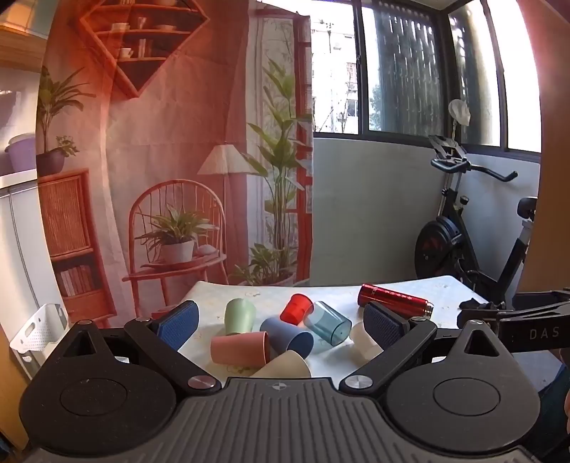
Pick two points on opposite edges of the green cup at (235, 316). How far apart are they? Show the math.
Real size ≈ 6.8 cm
Endpoints: (224, 316), (255, 316)
Size in the image = 255 - 224 = 31 px
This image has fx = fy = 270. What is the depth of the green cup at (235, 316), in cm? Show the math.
Distance = focal length × real size / size in the image = 270 × 6.8 / 31 = 59.2 cm
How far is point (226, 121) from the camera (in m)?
0.982
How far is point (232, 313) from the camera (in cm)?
55.2
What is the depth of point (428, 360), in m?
0.085
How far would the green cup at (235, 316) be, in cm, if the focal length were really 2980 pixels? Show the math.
Distance = focal length × real size / size in the image = 2980 × 6.8 / 31 = 653.7 cm
